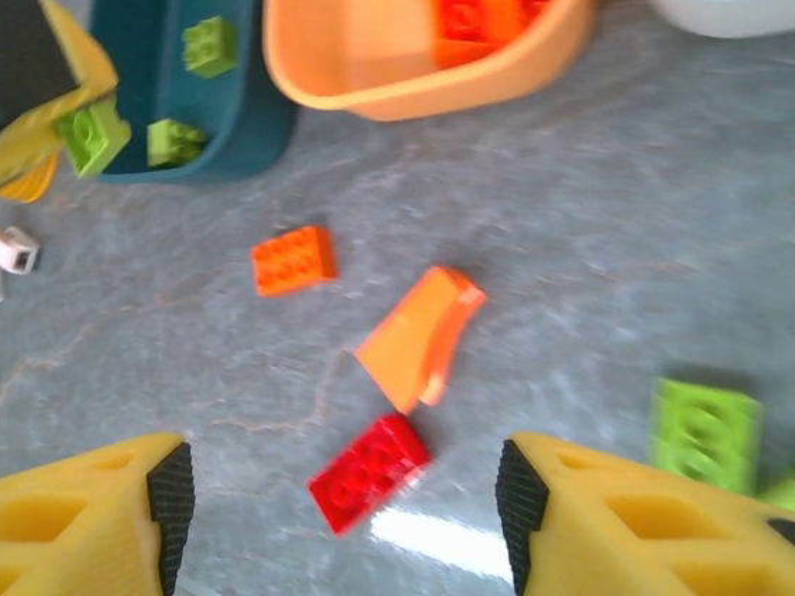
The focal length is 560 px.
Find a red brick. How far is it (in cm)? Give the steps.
Pixel: (370, 472)
Edge pixels: (348, 447), (388, 497)
Size in the image = √((388 - 348)² + (497 - 447)²) = 64 px
Physical size ≈ 3.2 cm
Depth = focal length × physical size / size in the image = 560 × 3.2 / 64 = 28.0 cm
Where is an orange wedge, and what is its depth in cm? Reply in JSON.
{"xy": [420, 335], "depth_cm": 26.8}
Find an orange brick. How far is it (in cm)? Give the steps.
Pixel: (294, 260)
Edge pixels: (254, 273), (333, 248)
Size in the image = √((333 - 254)² + (273 - 248)²) = 83 px
Physical size ≈ 5.2 cm
Depth = focal length × physical size / size in the image = 560 × 5.2 / 83 = 35.1 cm
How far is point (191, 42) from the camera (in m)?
0.402
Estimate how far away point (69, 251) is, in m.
0.504
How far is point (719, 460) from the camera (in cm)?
21.4
